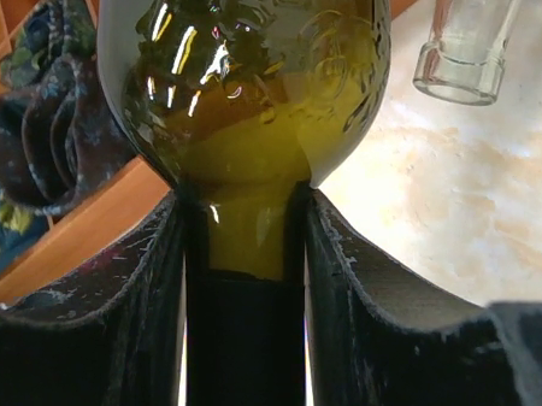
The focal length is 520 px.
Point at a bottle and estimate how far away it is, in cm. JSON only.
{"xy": [243, 49], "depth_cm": 10.4}
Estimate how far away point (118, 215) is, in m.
0.328
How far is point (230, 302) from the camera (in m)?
0.110
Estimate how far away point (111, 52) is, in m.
0.117
